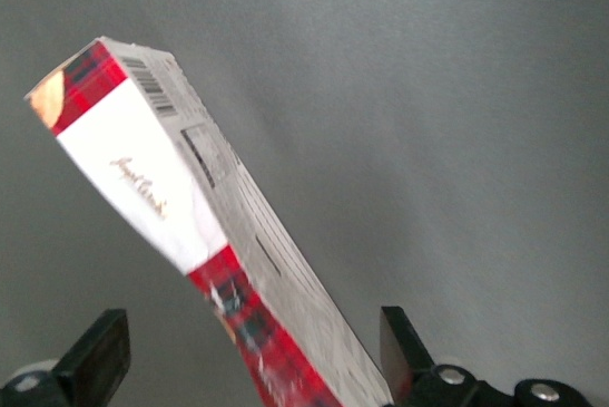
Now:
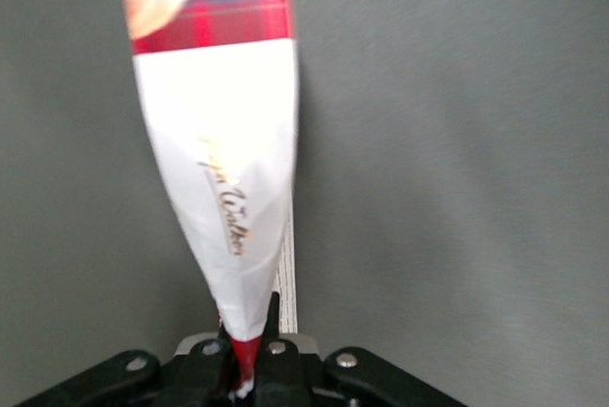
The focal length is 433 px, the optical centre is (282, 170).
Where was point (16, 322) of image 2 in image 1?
[32, 287]
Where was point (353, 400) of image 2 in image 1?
on the gripper
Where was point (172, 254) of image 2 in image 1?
hidden
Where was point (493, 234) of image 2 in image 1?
[435, 218]
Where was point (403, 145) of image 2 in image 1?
[364, 144]
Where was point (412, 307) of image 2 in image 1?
[368, 276]
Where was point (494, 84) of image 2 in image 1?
[438, 97]
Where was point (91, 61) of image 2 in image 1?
hidden
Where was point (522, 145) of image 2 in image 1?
[459, 147]
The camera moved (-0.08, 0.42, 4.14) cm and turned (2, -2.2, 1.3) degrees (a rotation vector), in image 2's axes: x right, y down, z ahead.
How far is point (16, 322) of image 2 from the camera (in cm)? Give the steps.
In image 1: (32, 287)
Lens distortion: small
With the camera's turn undone = (32, 287) rotated by (-2, 2.2, -1.3) degrees = (54, 306)
Parallax in x = 54 - 16 = 38 px
Pixels from centre = 54 - 282 = -228 px
Depth = (focal length * move right - pixels from centre * move ahead) / parallax = (433 * (-0.08) - (-228) * 4.14) / 38 = (-34.64 - (-943.92)) / 38 = 909.28 / 38 = 23.9 cm
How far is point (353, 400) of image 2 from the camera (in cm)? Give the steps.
In image 1: it moves with the camera, so can't triangulate
Depth by eye ≈ 10.1 cm
